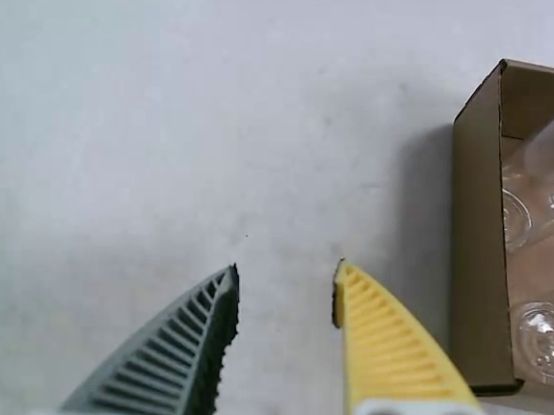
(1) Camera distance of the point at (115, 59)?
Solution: about 25.9 cm
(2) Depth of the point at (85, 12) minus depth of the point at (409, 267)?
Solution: about 4.9 cm
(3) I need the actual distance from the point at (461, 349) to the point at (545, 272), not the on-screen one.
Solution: about 7.3 cm
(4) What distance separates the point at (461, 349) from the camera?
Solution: about 19.3 cm
